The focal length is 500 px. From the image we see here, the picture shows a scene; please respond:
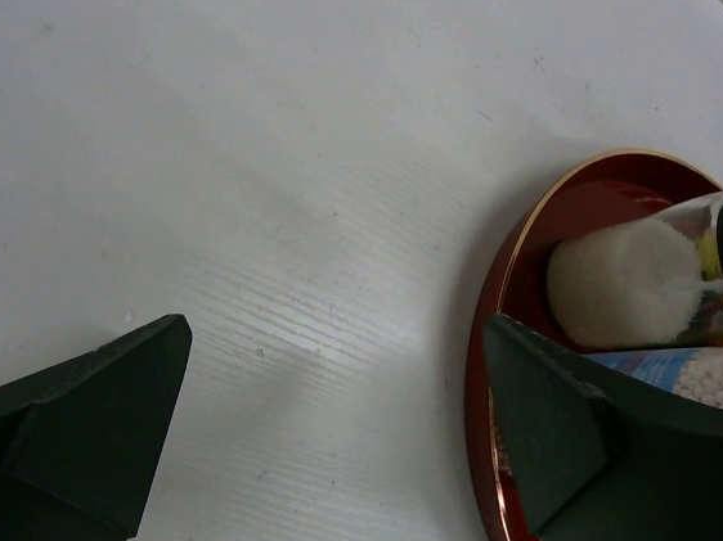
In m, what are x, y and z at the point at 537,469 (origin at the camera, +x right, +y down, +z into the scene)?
(0.038, 0.043, 0.108)

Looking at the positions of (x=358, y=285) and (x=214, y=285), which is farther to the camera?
(x=358, y=285)

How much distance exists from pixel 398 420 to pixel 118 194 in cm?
14.5

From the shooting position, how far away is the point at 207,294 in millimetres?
190

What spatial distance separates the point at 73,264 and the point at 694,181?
1.158 ft

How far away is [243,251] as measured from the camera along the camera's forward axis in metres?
0.200

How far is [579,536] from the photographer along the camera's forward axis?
0.088 meters

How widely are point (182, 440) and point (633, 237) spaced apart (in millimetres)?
210

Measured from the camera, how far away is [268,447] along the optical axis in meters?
0.190

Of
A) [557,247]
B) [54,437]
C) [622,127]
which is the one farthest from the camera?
[622,127]

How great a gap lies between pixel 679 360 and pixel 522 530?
4.31 inches

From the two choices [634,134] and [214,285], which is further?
[634,134]

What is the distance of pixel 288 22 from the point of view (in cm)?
23.0

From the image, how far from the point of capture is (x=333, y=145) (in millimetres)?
229

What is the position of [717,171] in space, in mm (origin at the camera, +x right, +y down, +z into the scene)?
(272, -76, 386)

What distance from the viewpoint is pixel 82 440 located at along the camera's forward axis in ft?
0.301

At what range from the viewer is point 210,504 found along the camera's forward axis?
0.177m

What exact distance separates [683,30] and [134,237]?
0.446 meters

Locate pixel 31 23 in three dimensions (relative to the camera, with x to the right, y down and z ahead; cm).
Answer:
(-12.1, -9.0, 17.9)

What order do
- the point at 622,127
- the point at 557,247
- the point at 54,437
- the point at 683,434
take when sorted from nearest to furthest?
1. the point at 683,434
2. the point at 54,437
3. the point at 557,247
4. the point at 622,127

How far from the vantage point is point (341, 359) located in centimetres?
21.1

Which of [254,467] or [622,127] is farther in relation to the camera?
[622,127]

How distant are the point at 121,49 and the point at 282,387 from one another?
0.481 feet
